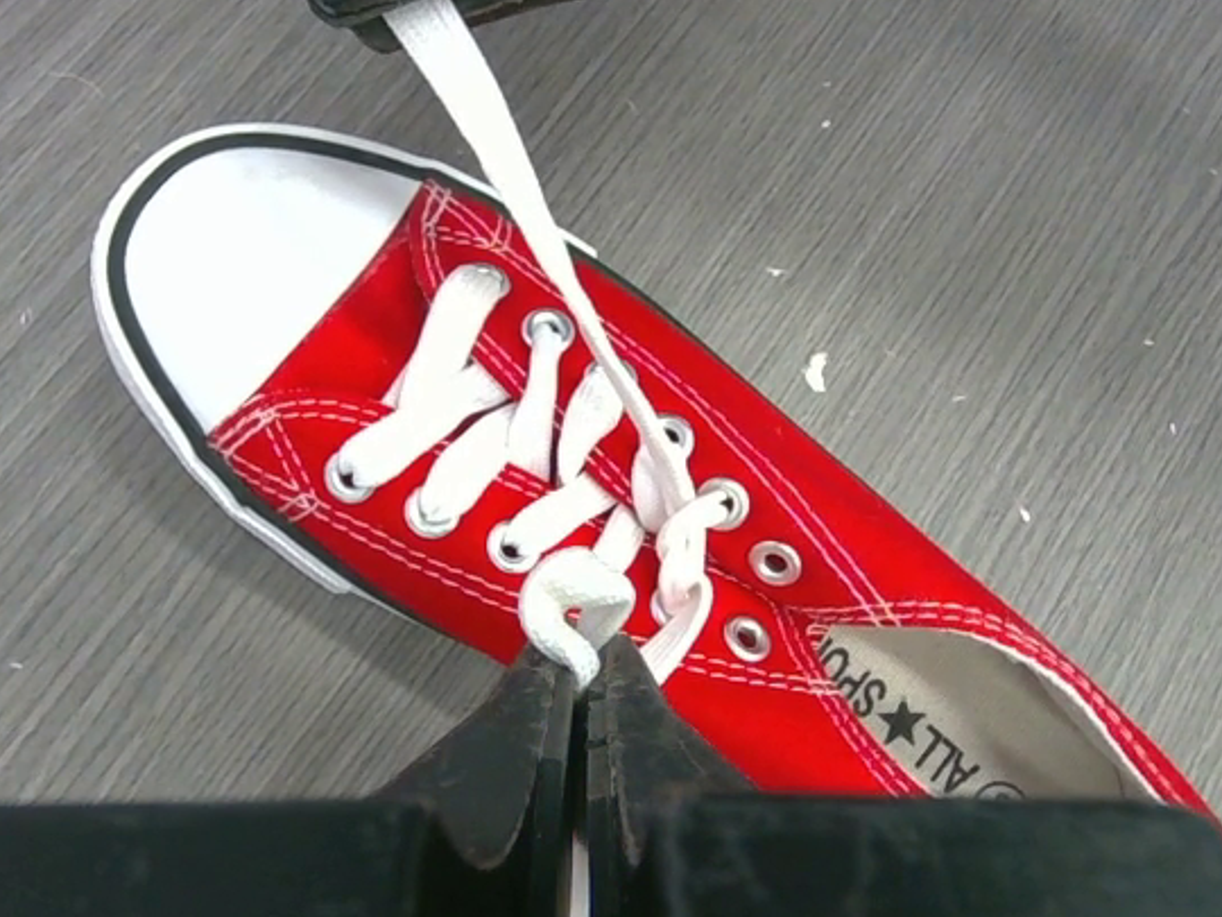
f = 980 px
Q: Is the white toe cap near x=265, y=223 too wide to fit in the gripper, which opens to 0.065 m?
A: no
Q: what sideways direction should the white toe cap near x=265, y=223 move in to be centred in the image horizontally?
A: right
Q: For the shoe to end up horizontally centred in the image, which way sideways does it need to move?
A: right
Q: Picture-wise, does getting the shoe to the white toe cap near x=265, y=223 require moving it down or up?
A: up
